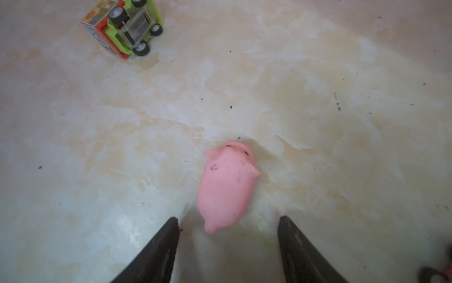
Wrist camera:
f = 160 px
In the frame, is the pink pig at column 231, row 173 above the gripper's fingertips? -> Yes.
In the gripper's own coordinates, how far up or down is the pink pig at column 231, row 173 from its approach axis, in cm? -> 3.3 up
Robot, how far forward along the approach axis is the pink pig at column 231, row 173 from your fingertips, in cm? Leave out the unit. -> 0.5
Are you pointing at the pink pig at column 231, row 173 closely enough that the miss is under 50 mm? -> Yes.
